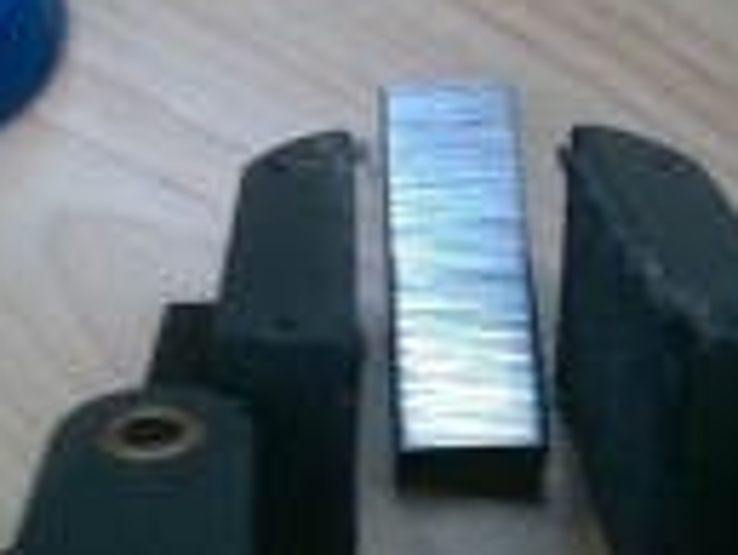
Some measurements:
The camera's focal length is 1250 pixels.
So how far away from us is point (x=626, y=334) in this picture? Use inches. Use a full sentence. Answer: Relative to the camera, point (x=626, y=334) sits at a depth of 3.1 in.
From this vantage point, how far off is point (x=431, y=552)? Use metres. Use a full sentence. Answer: Seen from the camera, point (x=431, y=552) lies at a depth of 0.102 m.
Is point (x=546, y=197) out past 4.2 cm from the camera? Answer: yep
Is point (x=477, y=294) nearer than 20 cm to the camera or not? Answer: yep
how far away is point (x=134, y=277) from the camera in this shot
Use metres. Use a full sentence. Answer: Point (x=134, y=277) appears at a camera distance of 0.119 m.
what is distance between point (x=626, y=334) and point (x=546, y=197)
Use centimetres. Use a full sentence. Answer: The Euclidean distance from point (x=626, y=334) to point (x=546, y=197) measures 2.7 cm.
